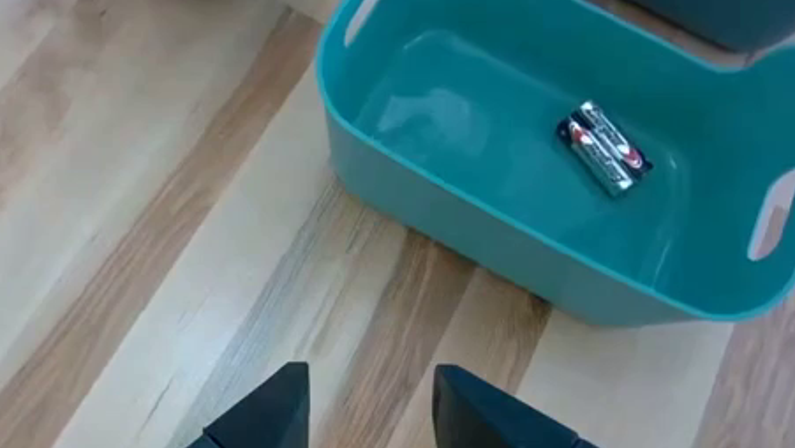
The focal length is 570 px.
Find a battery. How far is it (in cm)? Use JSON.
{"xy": [577, 138], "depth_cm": 29.5}
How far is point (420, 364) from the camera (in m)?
0.270
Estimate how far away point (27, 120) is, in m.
0.292
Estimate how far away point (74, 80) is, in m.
0.300
